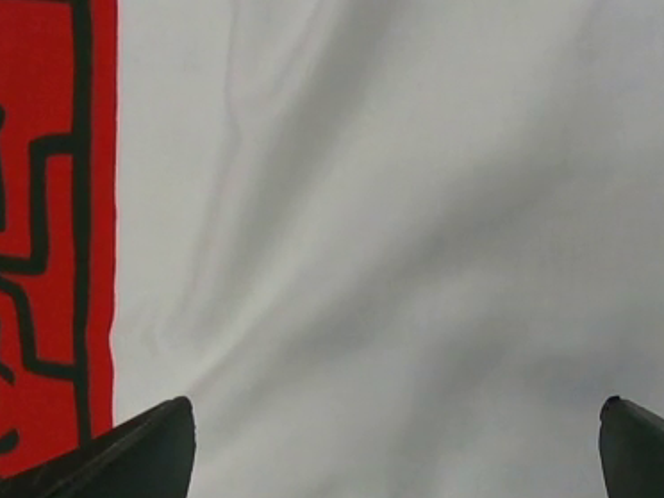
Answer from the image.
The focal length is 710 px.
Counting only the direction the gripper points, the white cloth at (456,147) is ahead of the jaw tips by 0.09m.
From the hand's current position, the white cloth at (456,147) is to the right.
